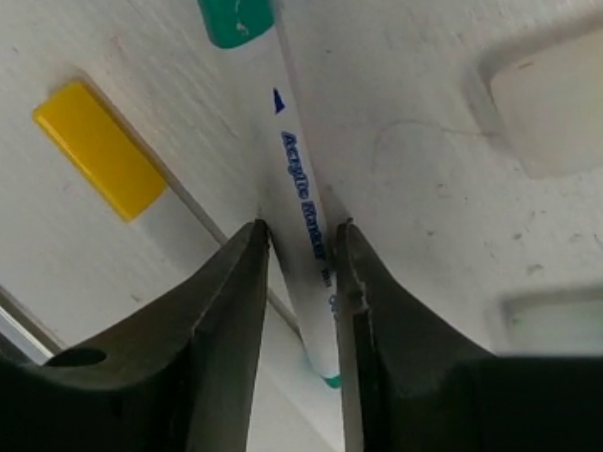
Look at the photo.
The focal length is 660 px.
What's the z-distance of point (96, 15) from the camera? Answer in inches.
5.1 in

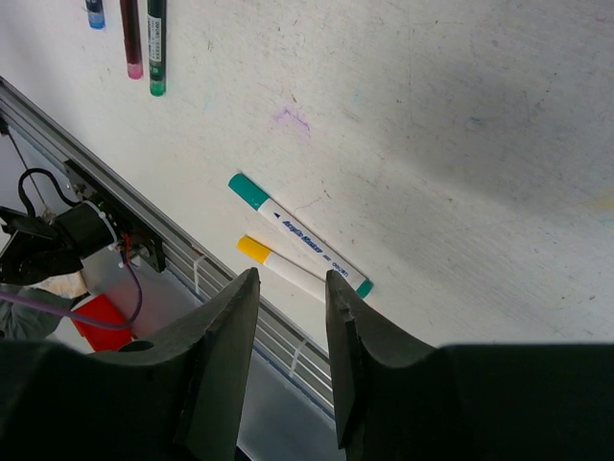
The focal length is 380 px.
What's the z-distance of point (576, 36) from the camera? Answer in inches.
4.6 in

